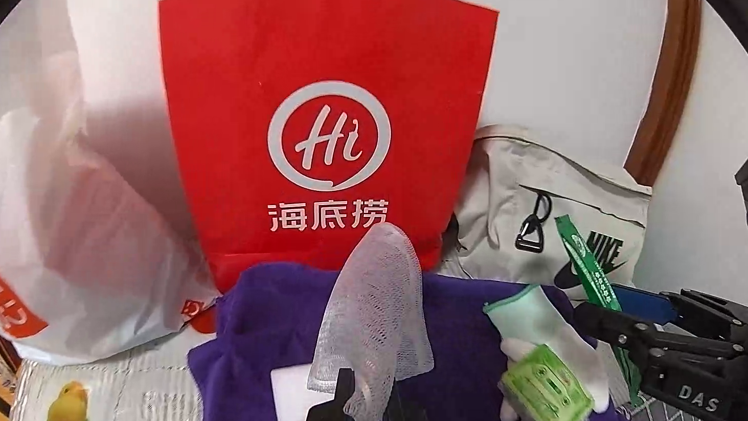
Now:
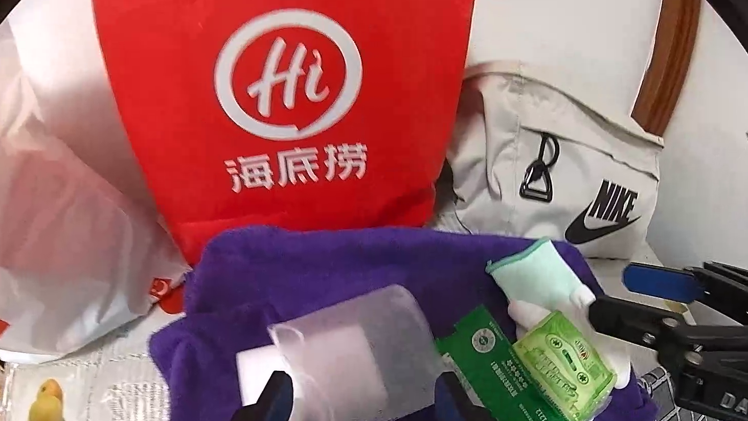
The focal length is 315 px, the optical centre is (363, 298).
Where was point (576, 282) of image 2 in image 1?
[562, 321]
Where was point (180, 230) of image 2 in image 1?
[216, 259]
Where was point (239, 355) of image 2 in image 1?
[273, 372]
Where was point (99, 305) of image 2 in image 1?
[138, 318]
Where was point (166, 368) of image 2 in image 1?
[203, 379]
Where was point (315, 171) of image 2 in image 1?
[343, 219]
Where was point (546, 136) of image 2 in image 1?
[541, 193]
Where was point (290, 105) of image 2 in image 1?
[329, 162]
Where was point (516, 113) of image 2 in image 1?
[516, 173]
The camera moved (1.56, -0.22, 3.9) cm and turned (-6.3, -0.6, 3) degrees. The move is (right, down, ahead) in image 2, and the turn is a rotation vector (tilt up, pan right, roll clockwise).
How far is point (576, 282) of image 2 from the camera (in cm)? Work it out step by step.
Same point in image 1: (562, 321)
Lens distortion: too large to triangulate
Depth by eye ≈ 21.9 cm
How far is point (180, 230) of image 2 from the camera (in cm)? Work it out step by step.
Same point in image 1: (216, 259)
Lens distortion: too large to triangulate
Depth by eye ≈ 22.0 cm
